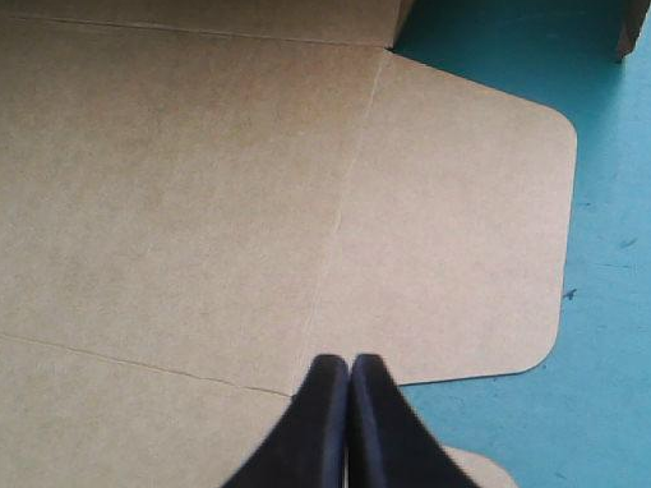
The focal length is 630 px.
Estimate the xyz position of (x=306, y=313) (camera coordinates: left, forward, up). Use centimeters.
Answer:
(0.8, 26.5, -2.9)

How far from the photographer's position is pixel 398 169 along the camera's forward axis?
28.7 cm

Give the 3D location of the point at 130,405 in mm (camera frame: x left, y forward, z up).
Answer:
(79, 260, -65)

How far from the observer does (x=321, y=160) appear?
29.5 cm

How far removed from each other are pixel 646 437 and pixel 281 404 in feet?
0.441

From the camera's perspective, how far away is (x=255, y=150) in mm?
303

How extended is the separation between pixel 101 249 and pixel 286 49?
0.136 meters

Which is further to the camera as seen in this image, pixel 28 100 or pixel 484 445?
pixel 28 100

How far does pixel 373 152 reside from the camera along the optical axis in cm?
29.3

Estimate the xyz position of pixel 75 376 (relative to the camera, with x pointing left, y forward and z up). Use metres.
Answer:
(0.104, 0.269, -0.055)

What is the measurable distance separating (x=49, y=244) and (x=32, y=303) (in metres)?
0.029

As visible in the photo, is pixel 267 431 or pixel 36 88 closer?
pixel 267 431

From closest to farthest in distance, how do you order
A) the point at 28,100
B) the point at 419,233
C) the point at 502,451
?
the point at 502,451 → the point at 419,233 → the point at 28,100

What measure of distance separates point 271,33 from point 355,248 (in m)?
0.134

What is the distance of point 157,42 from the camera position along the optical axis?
0.342 m

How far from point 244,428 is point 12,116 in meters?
0.209

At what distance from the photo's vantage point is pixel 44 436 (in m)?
0.260

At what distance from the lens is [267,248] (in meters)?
0.281

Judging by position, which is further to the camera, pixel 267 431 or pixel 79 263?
pixel 79 263

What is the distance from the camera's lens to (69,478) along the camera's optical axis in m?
0.251

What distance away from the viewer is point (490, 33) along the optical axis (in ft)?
1.022

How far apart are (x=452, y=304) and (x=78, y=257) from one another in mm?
169

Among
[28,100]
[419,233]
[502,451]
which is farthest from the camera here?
[28,100]
